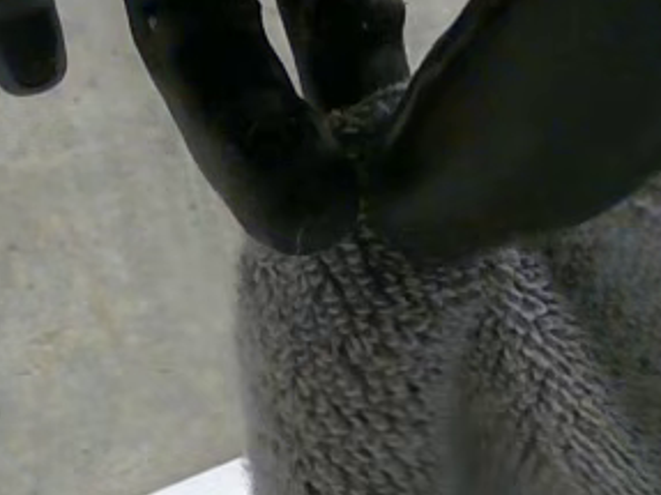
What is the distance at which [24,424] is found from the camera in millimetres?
648

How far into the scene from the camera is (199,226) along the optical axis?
0.708 meters

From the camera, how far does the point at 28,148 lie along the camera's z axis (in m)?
0.651

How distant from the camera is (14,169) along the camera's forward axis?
0.646 m

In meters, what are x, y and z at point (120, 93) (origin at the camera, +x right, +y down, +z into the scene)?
(-0.156, -0.113, 0.680)

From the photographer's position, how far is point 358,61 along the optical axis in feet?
0.473

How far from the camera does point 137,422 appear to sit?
2.250 ft

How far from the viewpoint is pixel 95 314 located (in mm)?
672

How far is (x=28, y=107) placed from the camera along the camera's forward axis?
650 millimetres

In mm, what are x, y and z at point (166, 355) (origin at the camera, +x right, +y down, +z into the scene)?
(-128, 85, 697)

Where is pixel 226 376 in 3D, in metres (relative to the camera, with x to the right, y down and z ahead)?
(-0.084, 0.104, 0.720)

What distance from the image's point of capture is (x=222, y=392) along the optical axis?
71.7 cm
